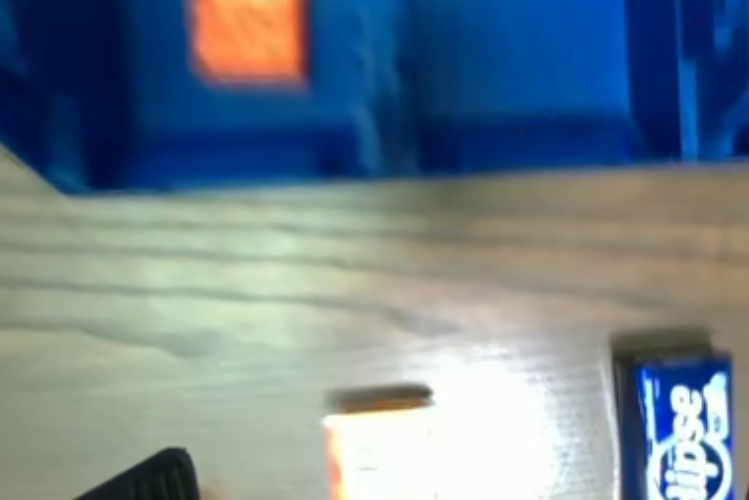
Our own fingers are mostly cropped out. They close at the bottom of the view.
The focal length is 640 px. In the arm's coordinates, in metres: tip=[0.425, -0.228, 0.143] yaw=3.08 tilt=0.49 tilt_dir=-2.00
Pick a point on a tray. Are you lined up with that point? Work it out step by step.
Tray: at (493, 119)
Where the gripper would land: (410, 346)
Offset right in the picture ≈ 0.029 m
Offset up in the picture ≈ 0.085 m
Picture right, in the arm's axes = (cos(yaw), sin(yaw)) = (cos(3.08), sin(3.08)) = (-0.998, 0.062)
Picture up, in the arm's axes = (-sin(yaw), cos(yaw)) = (-0.062, -0.998)
Move = offset right · picture right + offset up · picture up = 0.029 · (-0.998, 0.062) + 0.085 · (-0.062, -0.998) = (-0.034, -0.083) m
New position = tip + move = (0.425, -0.228) + (-0.034, -0.083) = (0.391, -0.311) m
Length of the move = √((-0.034)² + (-0.083)²) = 0.090 m
Lined up (within 0.02 m)? 0.090 ≥ 0.02, so no
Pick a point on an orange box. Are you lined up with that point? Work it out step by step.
Orange box: at (382, 487)
Where the gripper would land: (410, 346)
Offset right in the picture ≈ -0.011 m
Offset up in the picture ≈ -0.053 m
Picture right, in the arm's axes = (cos(yaw), sin(yaw)) = (cos(3.08), sin(3.08)) = (-0.998, 0.062)
Picture up, in the arm's axes = (-sin(yaw), cos(yaw)) = (-0.062, -0.998)
Move = offset right · picture right + offset up · picture up = -0.011 · (-0.998, 0.062) + (-0.053) · (-0.062, -0.998) = (0.014, 0.052) m
New position = tip + move = (0.425, -0.228) + (0.014, 0.052) = (0.439, -0.176) m
Length of the move = √(0.014² + 0.052²) = 0.054 m
Lined up (within 0.02 m)? 0.054 ≥ 0.02, so no
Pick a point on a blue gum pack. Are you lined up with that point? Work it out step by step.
Blue gum pack: at (680, 461)
Where the gripper would land: (410, 346)
Offset right in the picture ≈ 0.096 m
Offset up in the picture ≈ -0.038 m
Picture right, in the arm's axes = (cos(yaw), sin(yaw)) = (cos(3.08), sin(3.08)) = (-0.998, 0.062)
Picture up, in the arm's axes = (-sin(yaw), cos(yaw)) = (-0.062, -0.998)
Move = offset right · picture right + offset up · picture up = 0.096 · (-0.998, 0.062) + (-0.038) · (-0.062, -0.998) = (-0.093, 0.044) m
New position = tip + move = (0.425, -0.228) + (-0.093, 0.044) = (0.332, -0.184) m
Length of the move = √((-0.093)² + 0.044²) = 0.103 m
Lined up (within 0.02 m)? 0.103 ≥ 0.02, so no
